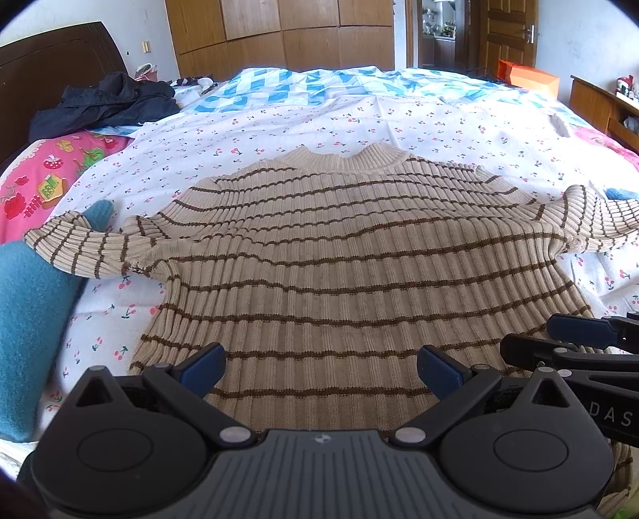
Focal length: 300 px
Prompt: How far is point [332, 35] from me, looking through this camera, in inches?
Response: Somewhere near 66.4 inches.

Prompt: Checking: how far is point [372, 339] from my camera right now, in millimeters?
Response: Roughly 190 millimeters from the viewpoint.

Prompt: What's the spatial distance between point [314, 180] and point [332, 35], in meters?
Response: That's roughly 2.191 meters.

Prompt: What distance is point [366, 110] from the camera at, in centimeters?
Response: 48.8 centimeters from the camera.

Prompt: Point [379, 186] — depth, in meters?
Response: It's 0.299 meters away.

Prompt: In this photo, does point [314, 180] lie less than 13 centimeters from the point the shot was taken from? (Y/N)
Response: N

